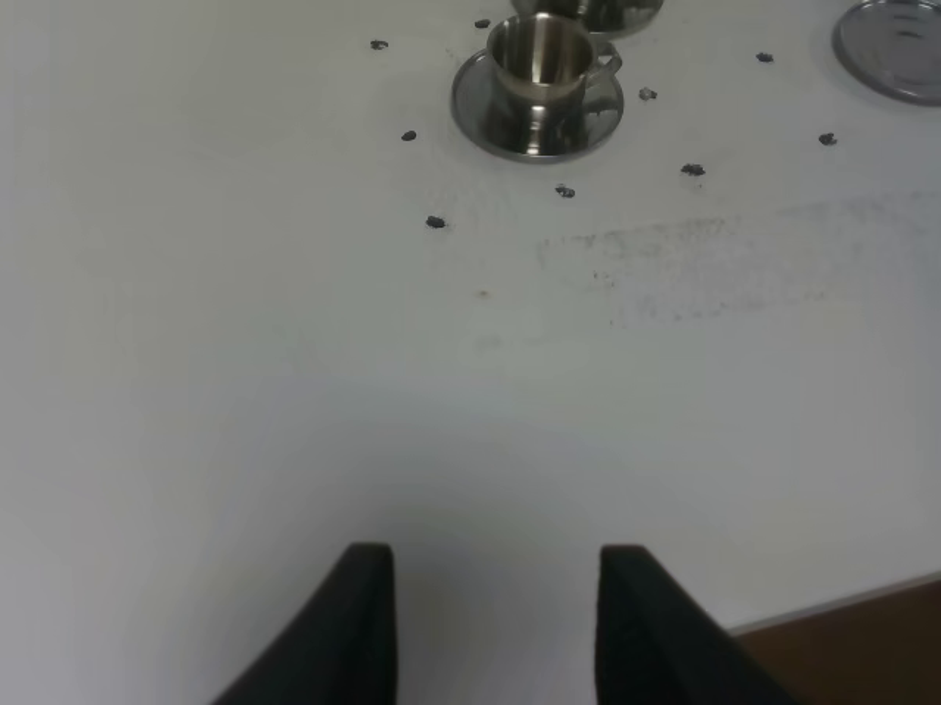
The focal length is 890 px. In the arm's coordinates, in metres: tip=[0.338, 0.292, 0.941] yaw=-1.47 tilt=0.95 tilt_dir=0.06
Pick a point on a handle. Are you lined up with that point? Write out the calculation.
Handle: at (606, 50)
Going straight down, the gripper lands: below the picture
Gap right in the picture: about 0.079 m
Gap up in the picture: about 0.356 m
Picture right, in the arm's axes = (cos(yaw), sin(yaw)) = (cos(-1.47), sin(-1.47)) = (0.101, -0.995)
Picture up, in the arm's axes = (-sin(yaw), cos(yaw)) = (0.995, 0.101)
Move = gap right * picture right + gap up * picture up = 0.079 * (0.101, -0.995) + 0.356 * (0.995, 0.101) = (0.362, -0.043) m
New position = tip + move = (0.338, 0.292) + (0.362, -0.043) = (0.700, 0.249) m
Length of the move = sqrt(0.362^2 + (-0.043)^2) = 0.365 m
Lined up (within 0.02 m)? 0.365 >= 0.02, so no
